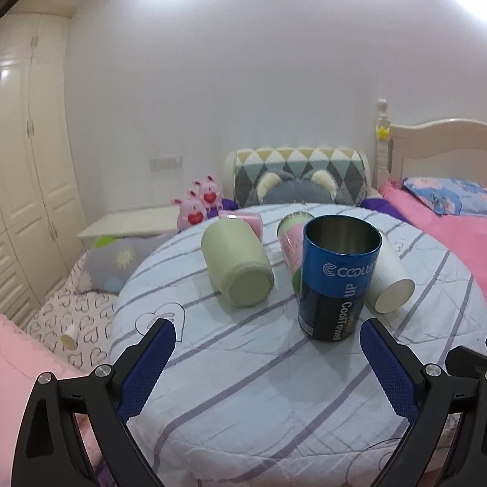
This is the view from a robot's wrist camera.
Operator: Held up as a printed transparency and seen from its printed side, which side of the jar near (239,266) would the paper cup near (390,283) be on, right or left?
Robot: Right
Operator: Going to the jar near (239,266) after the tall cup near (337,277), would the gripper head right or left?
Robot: Left
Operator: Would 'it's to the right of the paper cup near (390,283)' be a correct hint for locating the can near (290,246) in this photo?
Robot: No
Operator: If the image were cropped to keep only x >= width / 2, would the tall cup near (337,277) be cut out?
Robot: No
